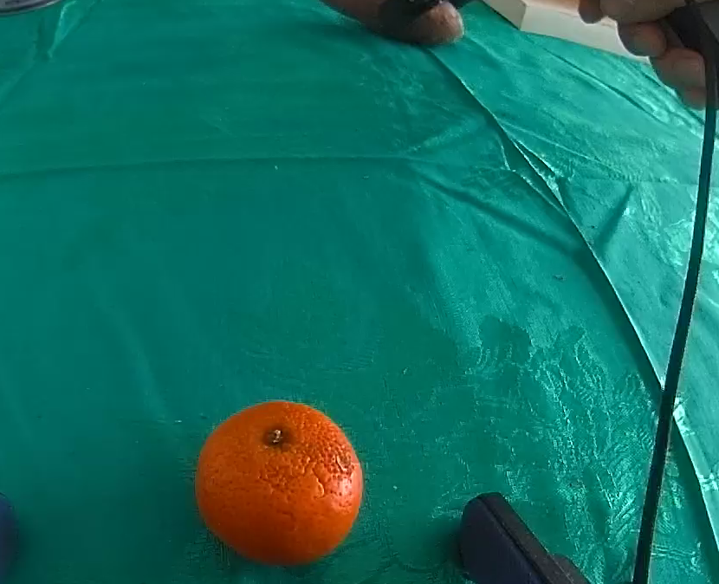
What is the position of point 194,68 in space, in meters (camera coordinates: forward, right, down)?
(0.247, -0.078, -0.115)

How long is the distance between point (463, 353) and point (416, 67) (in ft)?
0.635

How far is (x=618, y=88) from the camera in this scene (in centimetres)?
34.2

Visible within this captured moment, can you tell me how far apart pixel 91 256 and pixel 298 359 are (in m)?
0.074

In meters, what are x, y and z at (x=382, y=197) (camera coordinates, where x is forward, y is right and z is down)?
(0.193, 0.009, -0.034)

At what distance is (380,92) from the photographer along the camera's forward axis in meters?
0.252

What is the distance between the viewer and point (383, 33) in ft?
1.001

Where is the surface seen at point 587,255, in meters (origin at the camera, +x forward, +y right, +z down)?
(0.195, 0.089, -0.016)

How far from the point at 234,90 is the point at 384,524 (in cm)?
19.9

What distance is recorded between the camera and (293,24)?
30.4 cm

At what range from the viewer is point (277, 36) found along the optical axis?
0.939 feet

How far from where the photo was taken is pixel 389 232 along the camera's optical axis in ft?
0.590

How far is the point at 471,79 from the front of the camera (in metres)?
0.284

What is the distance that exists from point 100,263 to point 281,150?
0.086 meters

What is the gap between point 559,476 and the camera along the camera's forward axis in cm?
13.0

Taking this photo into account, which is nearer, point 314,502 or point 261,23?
point 314,502

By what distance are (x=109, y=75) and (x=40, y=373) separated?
17.9 centimetres

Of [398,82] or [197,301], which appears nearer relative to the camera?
[197,301]

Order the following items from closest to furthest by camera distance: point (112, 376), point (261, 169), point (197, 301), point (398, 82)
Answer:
point (112, 376) → point (197, 301) → point (261, 169) → point (398, 82)

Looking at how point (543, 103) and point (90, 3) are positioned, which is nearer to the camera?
point (543, 103)

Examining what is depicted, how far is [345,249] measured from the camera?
17.1 centimetres

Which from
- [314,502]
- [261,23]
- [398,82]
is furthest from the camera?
[261,23]

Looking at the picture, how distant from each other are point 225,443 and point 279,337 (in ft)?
0.164
